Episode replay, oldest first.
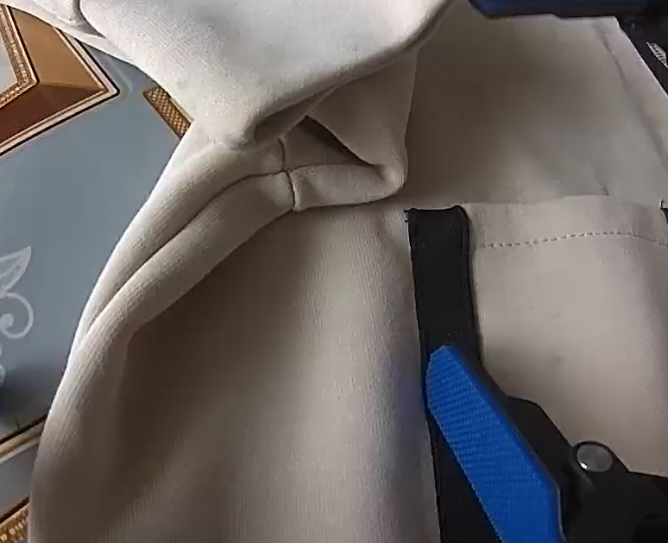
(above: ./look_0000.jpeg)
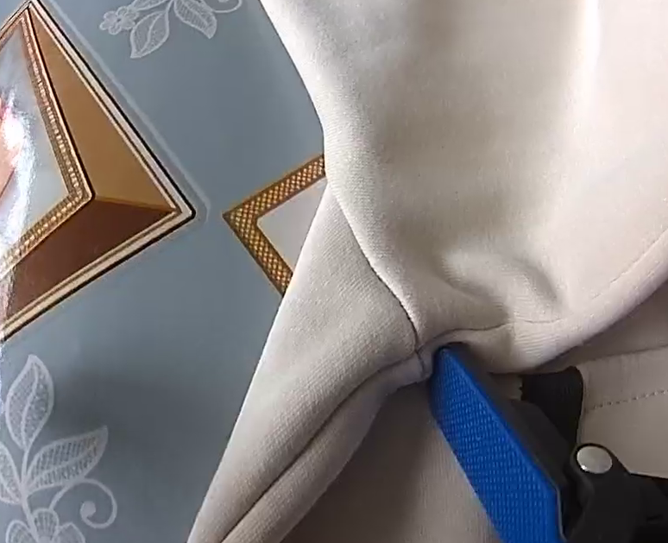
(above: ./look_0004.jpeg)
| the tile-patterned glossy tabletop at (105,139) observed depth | 0.139 m |
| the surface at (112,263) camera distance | 0.127 m |
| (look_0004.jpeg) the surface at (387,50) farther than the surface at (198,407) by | 0.030 m |
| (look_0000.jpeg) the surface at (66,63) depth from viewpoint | 0.148 m |
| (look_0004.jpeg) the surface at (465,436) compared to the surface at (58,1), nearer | the surface at (465,436) |
